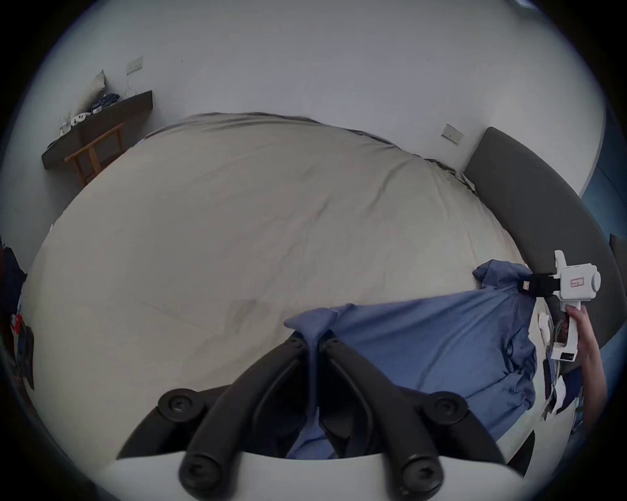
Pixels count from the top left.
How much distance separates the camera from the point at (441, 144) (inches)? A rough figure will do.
approx. 37 in
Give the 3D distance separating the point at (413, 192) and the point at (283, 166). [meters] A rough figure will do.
approx. 0.43 m
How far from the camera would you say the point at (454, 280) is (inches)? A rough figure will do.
approx. 13 in
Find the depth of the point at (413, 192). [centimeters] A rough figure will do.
approx. 55 cm
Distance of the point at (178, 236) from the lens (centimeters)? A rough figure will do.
approx. 26 cm
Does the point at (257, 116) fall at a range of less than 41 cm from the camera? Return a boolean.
false
